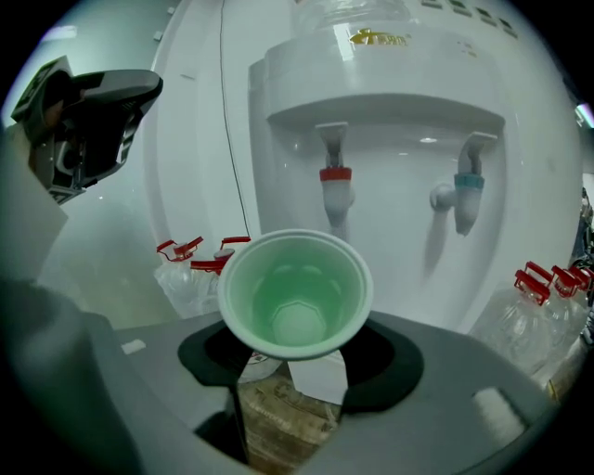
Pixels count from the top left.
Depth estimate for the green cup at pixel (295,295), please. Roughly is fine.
Roughly 4 in.
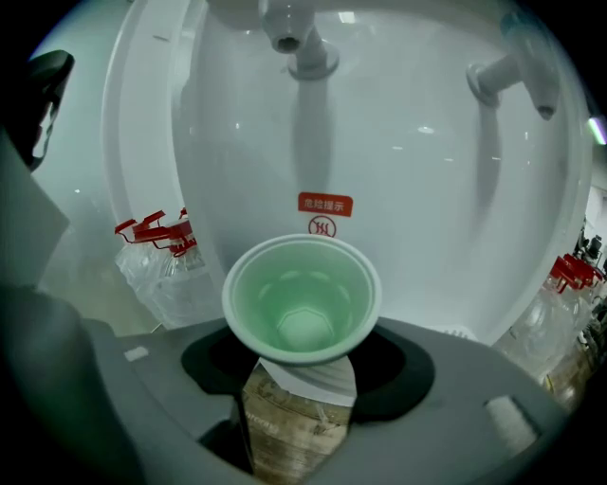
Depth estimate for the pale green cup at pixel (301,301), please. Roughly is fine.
Roughly 4 in.
